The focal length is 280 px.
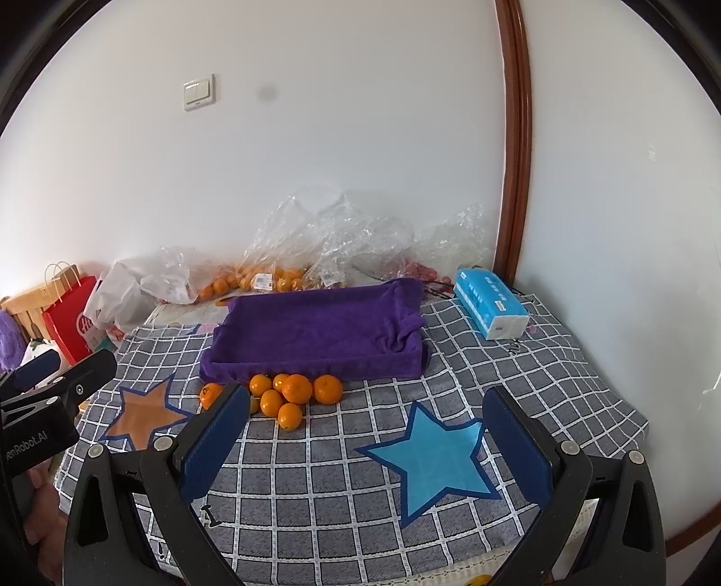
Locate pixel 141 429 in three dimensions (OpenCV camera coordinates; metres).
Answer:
(-0.336, 0.183, 0.283)

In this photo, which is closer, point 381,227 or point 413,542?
point 413,542

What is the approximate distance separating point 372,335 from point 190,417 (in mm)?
325

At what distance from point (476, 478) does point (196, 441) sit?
0.301 meters

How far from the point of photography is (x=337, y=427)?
12.83 inches

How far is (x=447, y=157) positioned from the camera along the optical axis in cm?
59.6

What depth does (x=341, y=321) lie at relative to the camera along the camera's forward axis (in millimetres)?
510

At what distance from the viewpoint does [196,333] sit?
48.6 cm

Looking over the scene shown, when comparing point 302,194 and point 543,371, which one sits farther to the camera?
point 302,194

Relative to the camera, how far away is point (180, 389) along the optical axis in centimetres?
35.8

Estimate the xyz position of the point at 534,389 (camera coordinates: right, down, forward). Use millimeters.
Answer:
(254, 124, 350)

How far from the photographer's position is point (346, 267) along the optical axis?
58.6 centimetres

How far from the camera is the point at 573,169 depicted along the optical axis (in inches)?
16.34

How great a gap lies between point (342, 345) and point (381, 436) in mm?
179

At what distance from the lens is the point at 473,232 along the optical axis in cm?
59.5

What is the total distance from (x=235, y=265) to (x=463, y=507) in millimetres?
688

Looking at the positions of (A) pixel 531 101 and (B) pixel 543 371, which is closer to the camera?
(B) pixel 543 371
